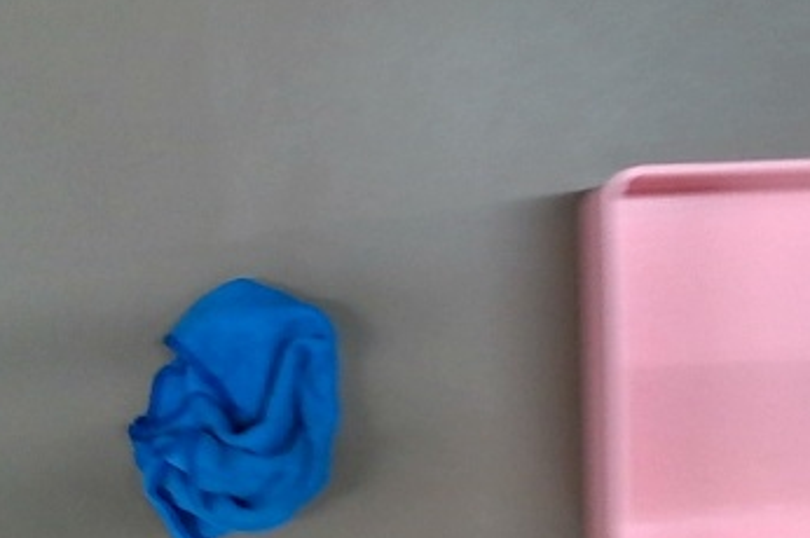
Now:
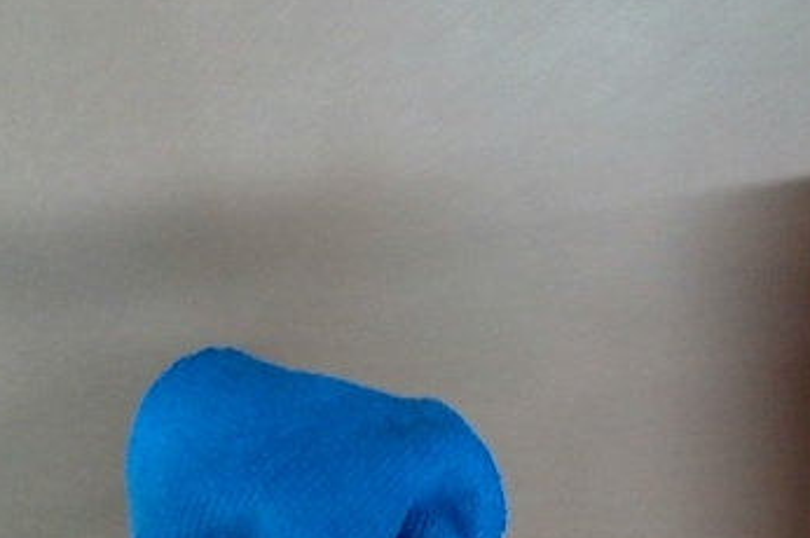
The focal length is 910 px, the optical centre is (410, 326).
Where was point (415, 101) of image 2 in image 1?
[349, 149]
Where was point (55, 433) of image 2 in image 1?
[143, 328]
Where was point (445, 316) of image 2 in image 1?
[364, 267]
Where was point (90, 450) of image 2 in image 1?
[162, 338]
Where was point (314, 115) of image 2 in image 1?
[295, 155]
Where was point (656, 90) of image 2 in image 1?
[478, 146]
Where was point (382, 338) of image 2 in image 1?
[328, 278]
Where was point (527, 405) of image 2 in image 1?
[409, 319]
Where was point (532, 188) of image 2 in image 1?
[411, 197]
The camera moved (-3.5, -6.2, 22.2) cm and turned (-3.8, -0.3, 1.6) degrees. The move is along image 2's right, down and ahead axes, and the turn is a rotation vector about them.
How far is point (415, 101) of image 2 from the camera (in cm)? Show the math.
Same point in image 1: (349, 149)
Lens distortion: small
With the camera's turn undone = (349, 149) rotated by (3.8, 0.3, -1.6) degrees = (347, 87)
Parallax in x = 347 - 415 = -68 px
Pixels from centre = 347 - 410 = -63 px
Depth = (focal length × move right - pixels from centre × move ahead) / parallax = (910 × (-3.5) - (-63) × 22.2) / (-68) = (-3185 - (-1398.6)) / (-68) = -1786.4 / (-68) = 26.3 cm
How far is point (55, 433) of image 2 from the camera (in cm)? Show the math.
Same point in image 1: (143, 328)
Lens distortion: small
With the camera's turn undone = (143, 328) rotated by (3.8, 0.3, -1.6) degrees = (147, 275)
Parallax in y = 275 - 433 = -158 px
Pixels from centre = 275 - 326 = -51 px
Depth = (focal length × move down - pixels from centre × move ahead) / parallax = (910 × (-6.2) - (-51) × 22.2) / (-158) = (-5642 - (-1132.2)) / (-158) = -4509.8 / (-158) = 28.5 cm
